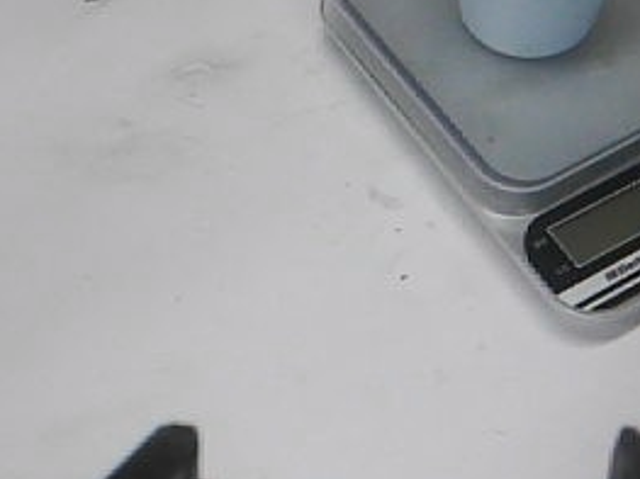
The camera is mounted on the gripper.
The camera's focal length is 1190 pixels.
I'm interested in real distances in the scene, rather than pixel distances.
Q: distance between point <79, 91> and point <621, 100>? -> 9.1 inches
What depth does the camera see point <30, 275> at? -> 18.6 inches
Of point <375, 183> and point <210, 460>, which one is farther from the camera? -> point <375, 183>
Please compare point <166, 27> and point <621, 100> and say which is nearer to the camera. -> point <621, 100>
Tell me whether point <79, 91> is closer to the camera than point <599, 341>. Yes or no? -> no
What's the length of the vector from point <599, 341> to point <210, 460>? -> 5.9 inches
